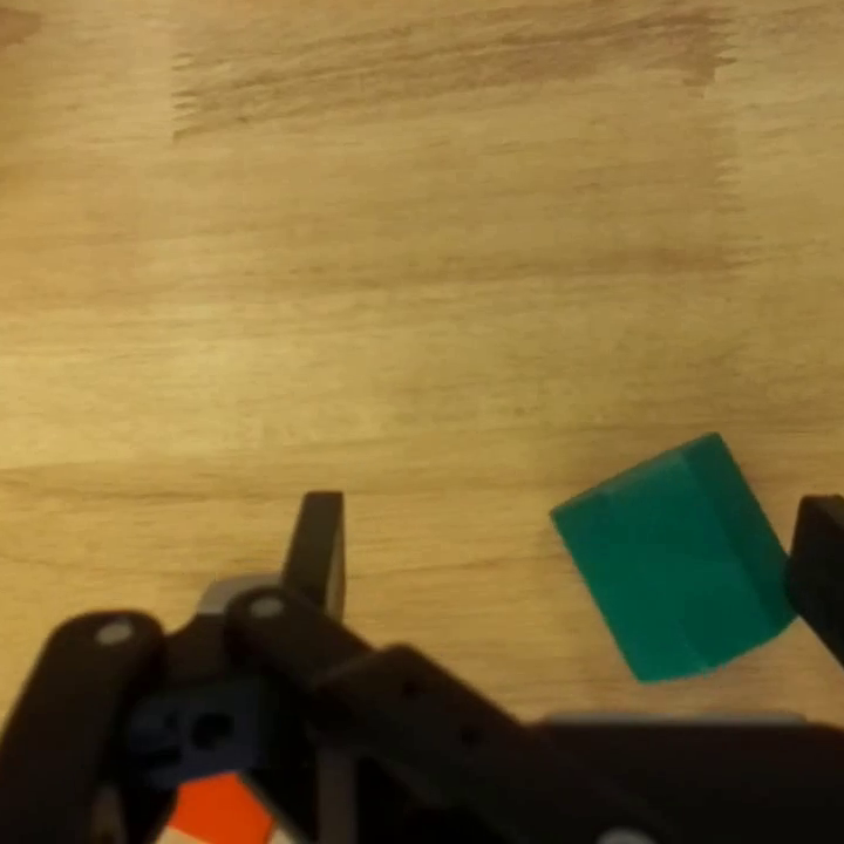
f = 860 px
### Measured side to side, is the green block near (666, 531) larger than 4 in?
no

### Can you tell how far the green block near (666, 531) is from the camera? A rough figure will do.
about 6 in

